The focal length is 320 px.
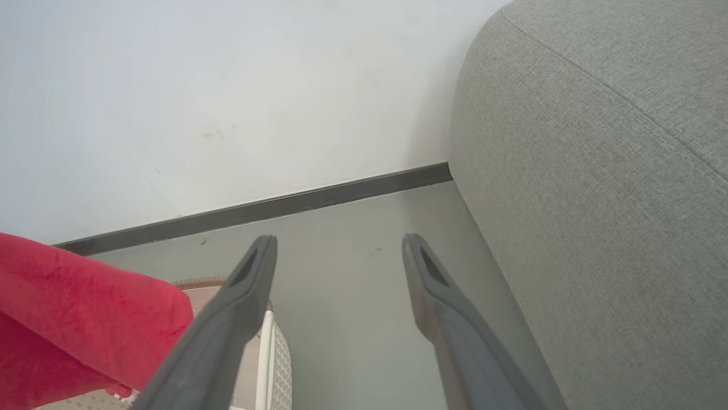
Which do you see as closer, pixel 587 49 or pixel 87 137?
pixel 587 49

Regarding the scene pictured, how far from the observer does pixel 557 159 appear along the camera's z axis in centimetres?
24.9

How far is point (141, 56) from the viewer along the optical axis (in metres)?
0.440

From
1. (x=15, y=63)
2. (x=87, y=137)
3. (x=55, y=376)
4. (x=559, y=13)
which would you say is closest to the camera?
(x=55, y=376)

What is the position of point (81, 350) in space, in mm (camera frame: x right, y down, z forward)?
(-204, 103, 206)

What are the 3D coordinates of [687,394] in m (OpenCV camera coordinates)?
(0.167, 0.097, 0.151)

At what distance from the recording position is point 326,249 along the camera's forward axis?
585 millimetres

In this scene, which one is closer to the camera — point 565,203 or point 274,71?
point 565,203

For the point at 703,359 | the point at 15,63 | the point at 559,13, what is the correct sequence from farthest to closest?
the point at 15,63, the point at 559,13, the point at 703,359

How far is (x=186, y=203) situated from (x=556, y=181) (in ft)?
2.061

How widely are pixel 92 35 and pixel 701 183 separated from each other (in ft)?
2.053

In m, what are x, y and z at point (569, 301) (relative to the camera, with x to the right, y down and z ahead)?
(0.160, 0.075, 0.245)

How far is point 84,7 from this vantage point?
0.393 meters

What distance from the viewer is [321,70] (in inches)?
18.88

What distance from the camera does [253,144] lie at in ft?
1.805

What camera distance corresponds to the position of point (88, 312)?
0.216 meters

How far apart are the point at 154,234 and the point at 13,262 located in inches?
20.86

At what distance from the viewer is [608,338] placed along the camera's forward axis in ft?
0.675

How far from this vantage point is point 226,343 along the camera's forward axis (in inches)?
2.80

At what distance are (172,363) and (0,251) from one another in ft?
0.764

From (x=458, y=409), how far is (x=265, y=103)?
51.4 centimetres

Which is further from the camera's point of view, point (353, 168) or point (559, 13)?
point (353, 168)

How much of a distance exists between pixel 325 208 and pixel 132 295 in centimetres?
42.8
